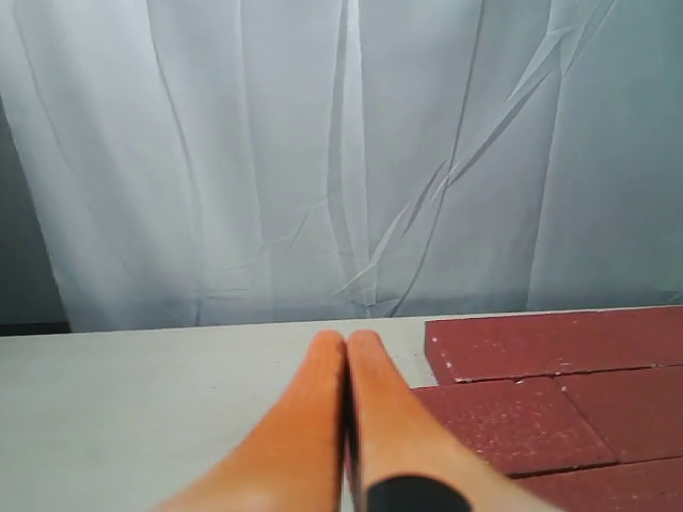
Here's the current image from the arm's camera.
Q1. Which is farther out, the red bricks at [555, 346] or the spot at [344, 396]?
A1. the red bricks at [555, 346]

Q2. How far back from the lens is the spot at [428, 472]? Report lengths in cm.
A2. about 6.6 cm

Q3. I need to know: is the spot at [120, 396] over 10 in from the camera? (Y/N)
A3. Y

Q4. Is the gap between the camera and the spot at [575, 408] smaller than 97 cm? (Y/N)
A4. Y

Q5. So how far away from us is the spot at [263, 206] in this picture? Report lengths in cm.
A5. about 73.4 cm

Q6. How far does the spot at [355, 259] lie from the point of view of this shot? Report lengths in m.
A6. about 0.785 m

